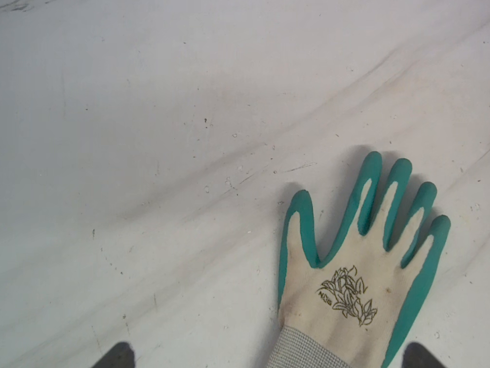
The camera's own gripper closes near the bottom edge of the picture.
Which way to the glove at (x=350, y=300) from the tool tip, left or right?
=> right
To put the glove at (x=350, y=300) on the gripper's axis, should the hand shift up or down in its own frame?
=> down
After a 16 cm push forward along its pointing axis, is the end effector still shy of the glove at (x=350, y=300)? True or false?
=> false
